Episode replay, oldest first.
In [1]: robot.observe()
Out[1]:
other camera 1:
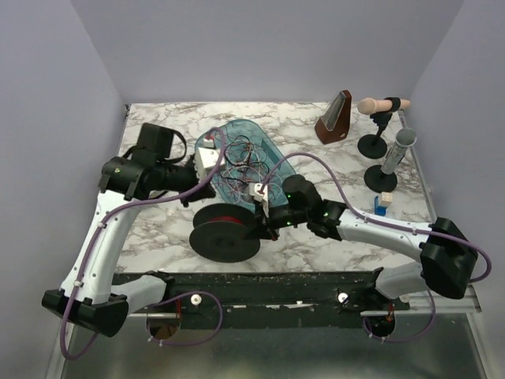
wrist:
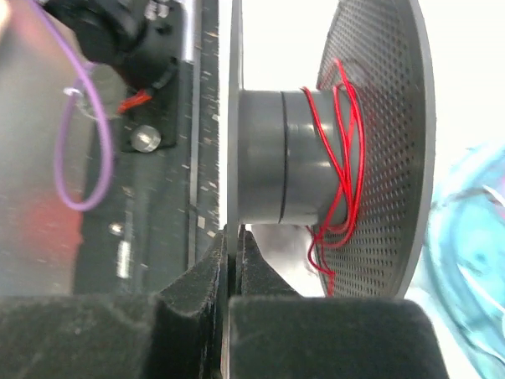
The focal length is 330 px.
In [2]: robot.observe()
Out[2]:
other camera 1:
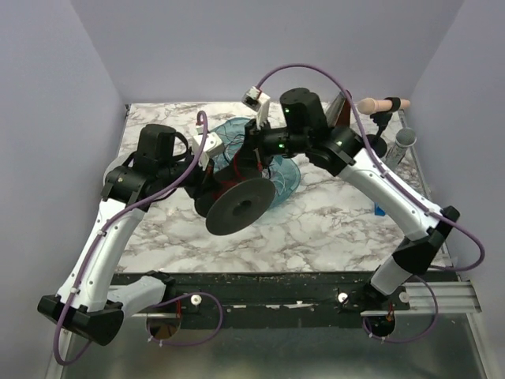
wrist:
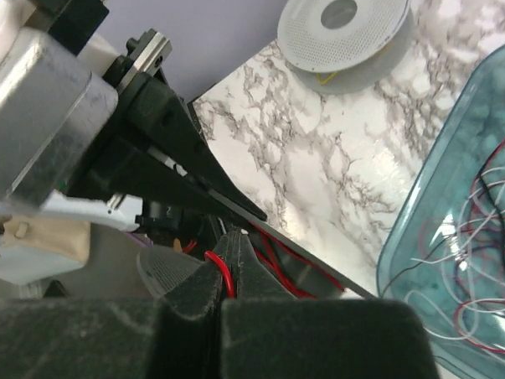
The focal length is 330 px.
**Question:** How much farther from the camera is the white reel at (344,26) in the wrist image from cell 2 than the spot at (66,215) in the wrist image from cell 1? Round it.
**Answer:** 0.14 m

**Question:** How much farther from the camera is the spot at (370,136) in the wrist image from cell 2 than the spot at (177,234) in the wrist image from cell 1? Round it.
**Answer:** 0.17 m

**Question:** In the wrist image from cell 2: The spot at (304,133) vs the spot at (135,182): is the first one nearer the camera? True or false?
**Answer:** False

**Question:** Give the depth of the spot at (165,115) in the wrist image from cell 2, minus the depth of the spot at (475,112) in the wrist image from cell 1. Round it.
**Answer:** -0.15 m

